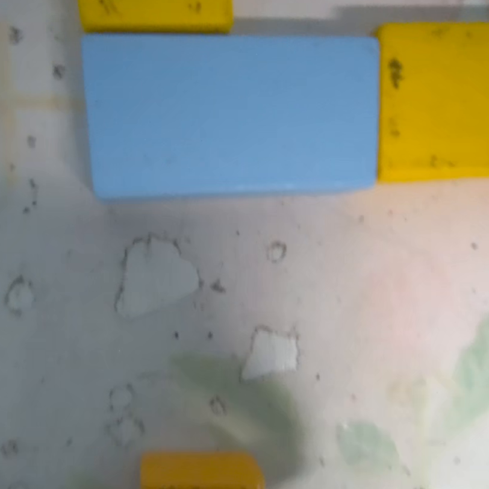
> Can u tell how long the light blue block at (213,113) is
about 58 mm
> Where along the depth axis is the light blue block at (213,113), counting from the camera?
about 79 mm
